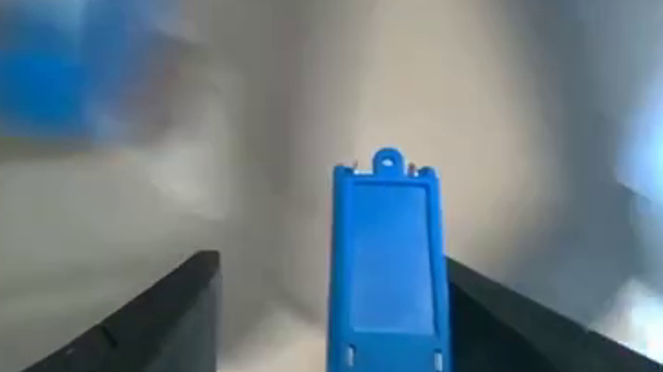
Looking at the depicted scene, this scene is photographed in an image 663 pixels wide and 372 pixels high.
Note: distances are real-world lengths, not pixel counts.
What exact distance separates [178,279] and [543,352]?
2.04 inches

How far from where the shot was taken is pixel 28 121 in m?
0.115

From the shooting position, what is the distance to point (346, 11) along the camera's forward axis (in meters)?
0.147

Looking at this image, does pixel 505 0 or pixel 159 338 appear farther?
pixel 505 0

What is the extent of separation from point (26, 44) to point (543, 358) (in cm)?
10.2

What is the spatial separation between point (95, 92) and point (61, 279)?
0.046 meters

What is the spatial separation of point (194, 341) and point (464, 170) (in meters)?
0.139

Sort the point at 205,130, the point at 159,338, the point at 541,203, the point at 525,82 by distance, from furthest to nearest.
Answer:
the point at 541,203 > the point at 525,82 > the point at 205,130 > the point at 159,338

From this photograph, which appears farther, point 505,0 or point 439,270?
point 505,0

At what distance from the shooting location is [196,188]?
0.473 feet

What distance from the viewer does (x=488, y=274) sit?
0.236m

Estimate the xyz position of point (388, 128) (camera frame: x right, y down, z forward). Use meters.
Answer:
(0.016, -0.017, 0.173)

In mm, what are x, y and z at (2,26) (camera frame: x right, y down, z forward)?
(-62, -30, 105)

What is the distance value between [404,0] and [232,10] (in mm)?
49

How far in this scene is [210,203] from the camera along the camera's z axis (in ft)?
0.488

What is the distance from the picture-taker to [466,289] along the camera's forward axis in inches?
3.63

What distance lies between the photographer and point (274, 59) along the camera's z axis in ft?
0.466

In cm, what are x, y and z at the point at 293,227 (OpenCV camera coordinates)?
(-1.1, 1.1, 16.7)

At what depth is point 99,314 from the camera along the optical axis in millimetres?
144

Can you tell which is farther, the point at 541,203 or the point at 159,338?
the point at 541,203

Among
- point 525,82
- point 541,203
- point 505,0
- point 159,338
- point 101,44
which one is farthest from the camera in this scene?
point 541,203

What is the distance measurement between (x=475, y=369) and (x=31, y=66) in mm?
96

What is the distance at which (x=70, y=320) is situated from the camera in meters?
0.140
